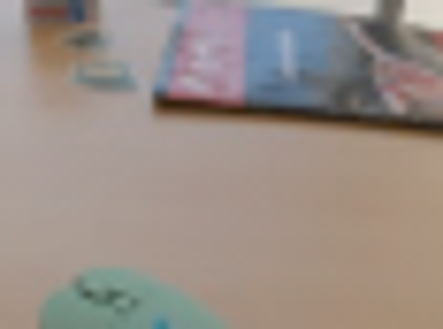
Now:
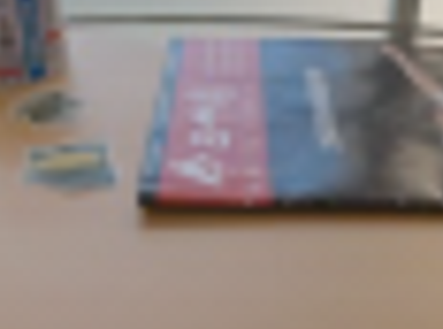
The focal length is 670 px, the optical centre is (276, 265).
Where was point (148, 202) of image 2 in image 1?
[160, 100]
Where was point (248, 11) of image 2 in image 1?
out of view
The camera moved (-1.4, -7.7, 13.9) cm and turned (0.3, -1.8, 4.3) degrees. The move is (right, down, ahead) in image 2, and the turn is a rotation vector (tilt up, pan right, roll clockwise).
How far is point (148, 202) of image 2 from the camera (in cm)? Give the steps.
In image 1: (160, 100)
Lens distortion: too large to triangulate
Depth ≈ 31.8 cm
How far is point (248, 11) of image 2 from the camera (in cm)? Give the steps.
In image 1: out of view, so can't triangulate
Depth ≈ 176.5 cm
